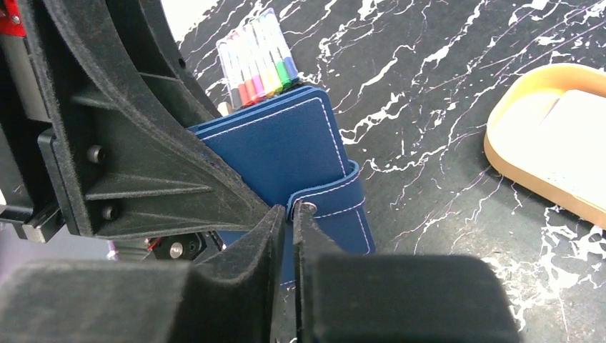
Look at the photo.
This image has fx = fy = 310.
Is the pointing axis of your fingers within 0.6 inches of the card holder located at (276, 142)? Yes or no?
No.
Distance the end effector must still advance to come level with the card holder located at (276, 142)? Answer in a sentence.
The card holder located at (276, 142) lies ahead of the gripper tips, along the gripper axis, by 0.013 metres.
